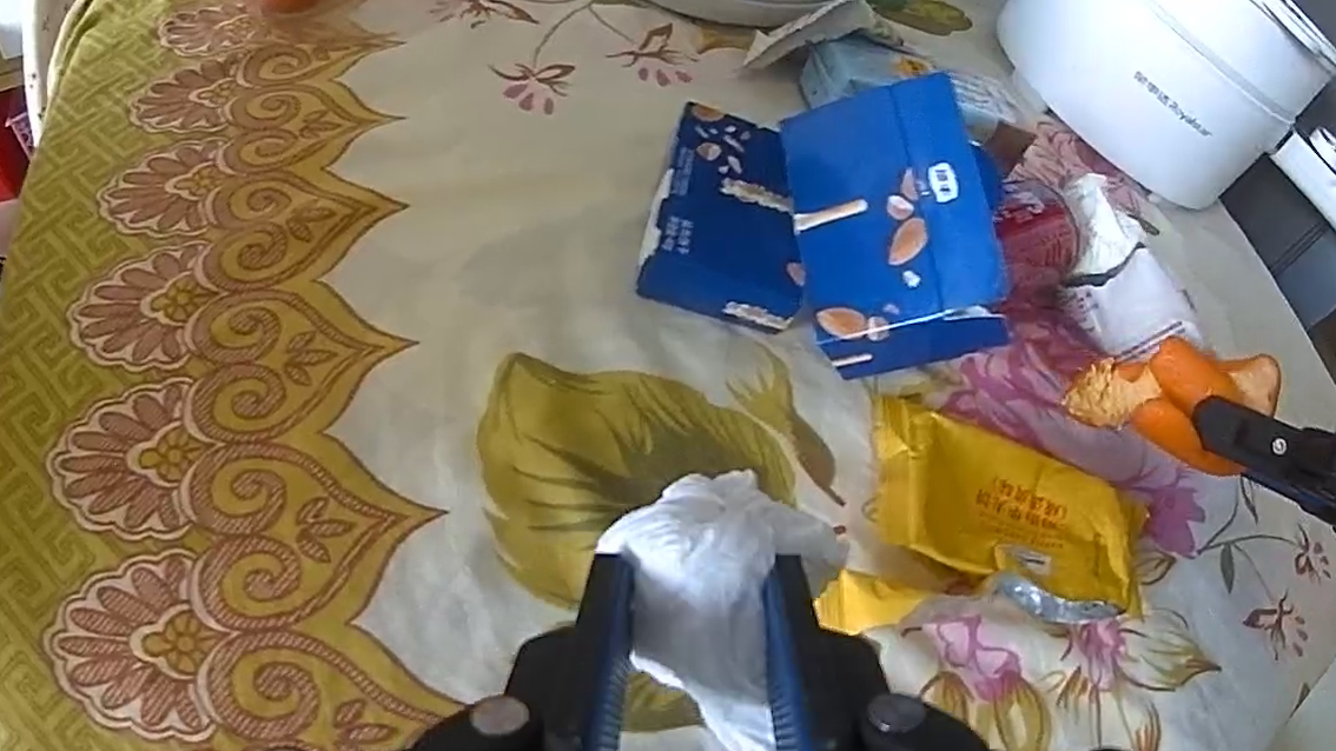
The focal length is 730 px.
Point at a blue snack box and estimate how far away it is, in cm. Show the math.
Position in the image: (715, 248)
Edge pixels: (655, 196), (795, 235)
Size in the image = sqrt((795 - 655)^2 + (235 - 196)^2) = 145 px
Actual size: about 5.4 cm
Depth = focal length * actual size / size in the image = 730 * 5.4 / 145 = 27.2 cm
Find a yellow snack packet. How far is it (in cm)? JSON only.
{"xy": [964, 492], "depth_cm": 24.7}
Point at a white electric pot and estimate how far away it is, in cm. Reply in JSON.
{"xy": [1141, 20], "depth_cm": 32.6}
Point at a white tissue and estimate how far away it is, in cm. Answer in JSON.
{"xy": [702, 551], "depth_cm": 12.0}
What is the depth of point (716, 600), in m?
0.116
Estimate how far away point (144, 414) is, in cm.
18.4
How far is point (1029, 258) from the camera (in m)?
0.259
